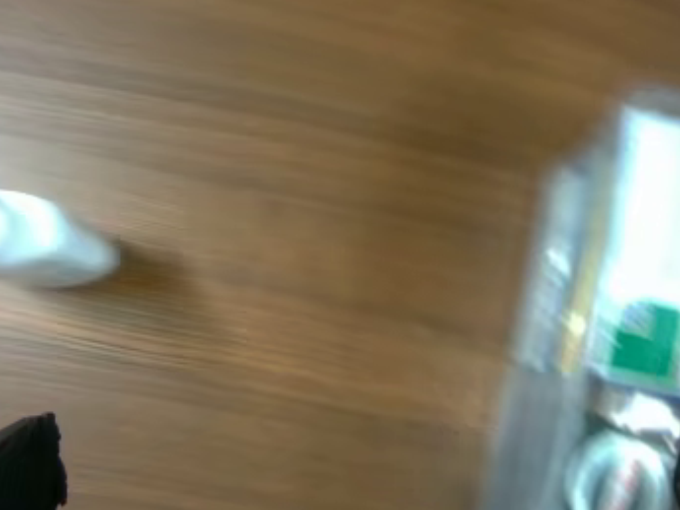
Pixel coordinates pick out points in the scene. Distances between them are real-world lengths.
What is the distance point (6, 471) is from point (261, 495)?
10.89 inches

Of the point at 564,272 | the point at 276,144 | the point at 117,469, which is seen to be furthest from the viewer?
the point at 276,144

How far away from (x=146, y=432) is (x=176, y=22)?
22.9 cm

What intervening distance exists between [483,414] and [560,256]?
100 millimetres

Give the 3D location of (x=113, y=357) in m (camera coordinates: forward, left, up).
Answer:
(0.345, 0.118, -0.053)

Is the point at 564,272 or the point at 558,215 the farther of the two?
the point at 558,215

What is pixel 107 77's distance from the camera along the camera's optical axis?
0.36m

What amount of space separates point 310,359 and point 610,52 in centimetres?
27.0

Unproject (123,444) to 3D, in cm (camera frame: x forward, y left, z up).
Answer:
(34.0, 11.1, -9.7)

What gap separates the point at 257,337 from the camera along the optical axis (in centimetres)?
35.4

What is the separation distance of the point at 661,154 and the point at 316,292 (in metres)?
0.19

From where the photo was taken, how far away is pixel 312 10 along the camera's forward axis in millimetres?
380

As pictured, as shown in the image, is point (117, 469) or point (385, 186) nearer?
point (117, 469)

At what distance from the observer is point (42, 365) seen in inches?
13.43

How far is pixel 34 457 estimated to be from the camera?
0.09 metres

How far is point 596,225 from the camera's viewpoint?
0.955ft

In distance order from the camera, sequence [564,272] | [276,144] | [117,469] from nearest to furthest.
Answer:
[564,272], [117,469], [276,144]

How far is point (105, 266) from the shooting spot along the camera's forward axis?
1.121ft

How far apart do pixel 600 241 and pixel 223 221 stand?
0.20 meters

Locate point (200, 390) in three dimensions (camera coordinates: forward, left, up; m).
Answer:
(0.347, 0.074, -0.072)

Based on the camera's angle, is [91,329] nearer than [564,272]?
No

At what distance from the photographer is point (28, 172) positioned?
35.2cm

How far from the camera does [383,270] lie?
36.5cm
